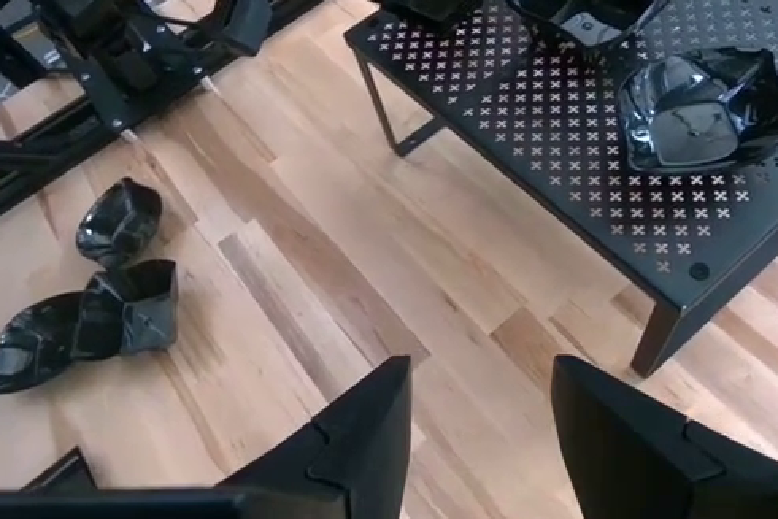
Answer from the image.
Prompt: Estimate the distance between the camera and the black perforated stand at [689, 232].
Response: 27.9cm

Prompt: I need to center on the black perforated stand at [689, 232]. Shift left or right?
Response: right

